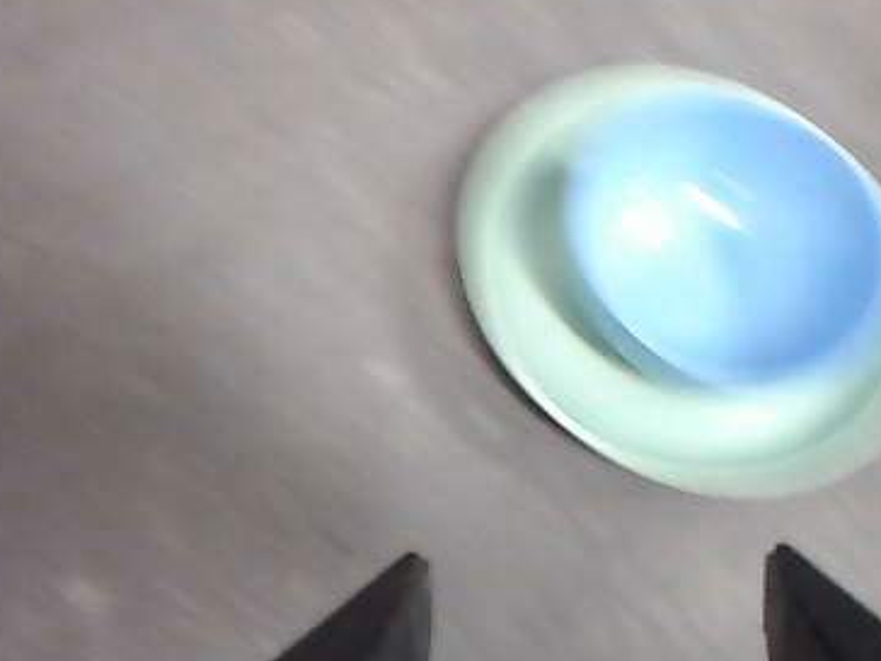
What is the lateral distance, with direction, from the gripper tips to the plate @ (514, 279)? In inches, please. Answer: Left by 1.4 inches.
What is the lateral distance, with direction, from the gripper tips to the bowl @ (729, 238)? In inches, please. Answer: Right by 2.2 inches.
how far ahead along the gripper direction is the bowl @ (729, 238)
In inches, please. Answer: 14.4 inches.
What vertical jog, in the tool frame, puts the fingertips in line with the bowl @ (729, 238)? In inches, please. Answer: Down by 2.6 inches.
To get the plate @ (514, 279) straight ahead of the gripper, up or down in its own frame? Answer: Down.
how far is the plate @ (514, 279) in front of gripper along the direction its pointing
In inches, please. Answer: 12.6 inches.
